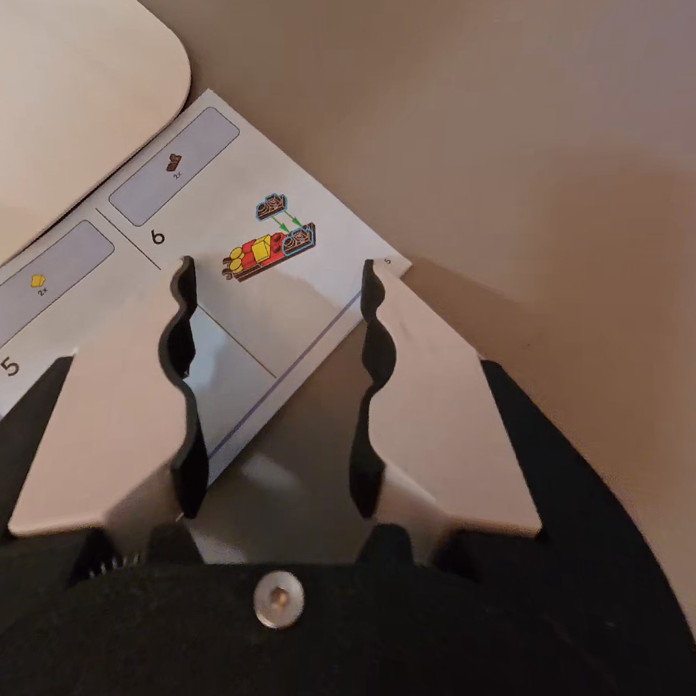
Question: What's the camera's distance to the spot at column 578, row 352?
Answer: 16.5 cm.

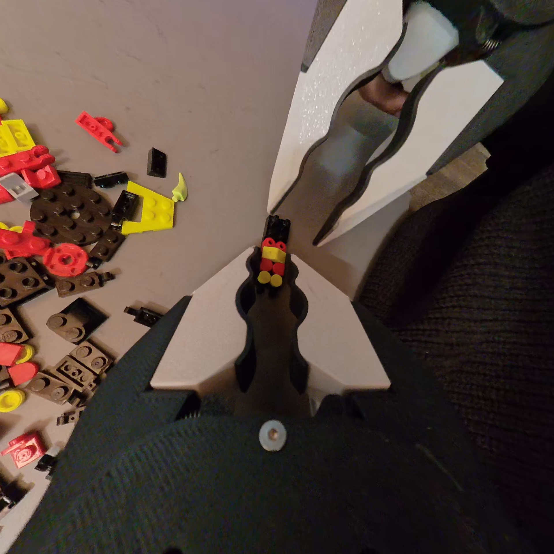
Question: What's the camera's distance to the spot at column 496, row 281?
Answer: 12.0 cm.

